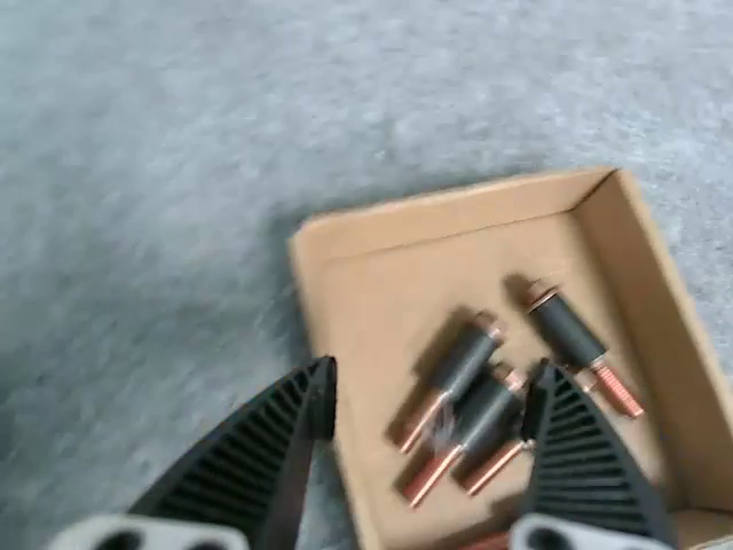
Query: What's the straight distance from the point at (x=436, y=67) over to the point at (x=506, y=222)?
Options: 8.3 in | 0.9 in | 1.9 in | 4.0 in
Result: 4.0 in
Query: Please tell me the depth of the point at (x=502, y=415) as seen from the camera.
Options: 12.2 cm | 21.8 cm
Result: 21.8 cm
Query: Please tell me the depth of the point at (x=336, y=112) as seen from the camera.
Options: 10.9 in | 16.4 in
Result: 10.9 in
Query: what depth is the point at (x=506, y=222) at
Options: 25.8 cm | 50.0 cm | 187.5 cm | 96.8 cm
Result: 25.8 cm
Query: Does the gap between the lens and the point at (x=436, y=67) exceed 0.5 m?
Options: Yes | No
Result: No
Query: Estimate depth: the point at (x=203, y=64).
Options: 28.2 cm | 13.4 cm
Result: 28.2 cm
